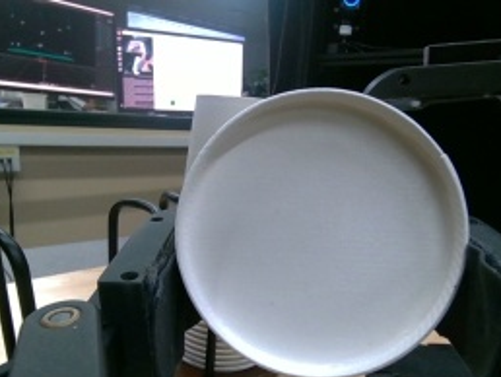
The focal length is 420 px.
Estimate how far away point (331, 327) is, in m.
0.087
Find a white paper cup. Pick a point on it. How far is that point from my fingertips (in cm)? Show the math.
Where the fingertips would meet: at (303, 241), depth ≈ 11.2 cm
White paper cup: at (323, 232), depth ≈ 9.0 cm
Forward = object depth - fingertip depth = 9.0 - 11.2 = -2.2 cm
Right of the fingertips ≈ 0.2 cm
Down from the fingertips ≈ -0.2 cm
Straight-line distance = √(forward² + right² + down²) = √((-2.2)² + 0.2² + (-0.2)²) = 2.2 cm
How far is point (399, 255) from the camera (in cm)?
8.9
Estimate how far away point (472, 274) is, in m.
0.085
